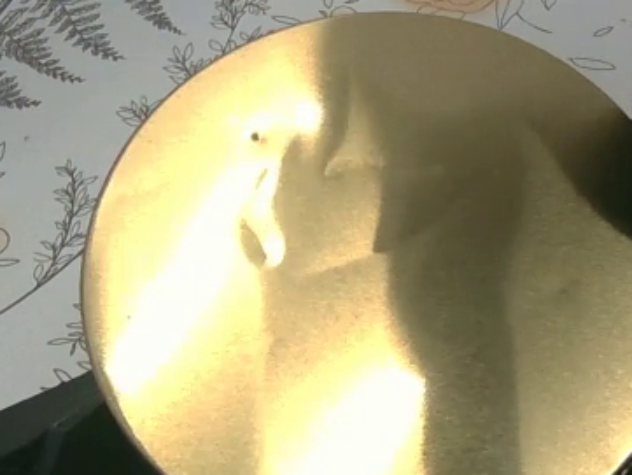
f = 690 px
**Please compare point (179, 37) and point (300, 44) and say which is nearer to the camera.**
point (300, 44)

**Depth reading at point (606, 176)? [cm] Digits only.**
9.1

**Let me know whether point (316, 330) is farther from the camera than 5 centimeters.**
yes

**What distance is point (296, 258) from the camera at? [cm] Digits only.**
9.1

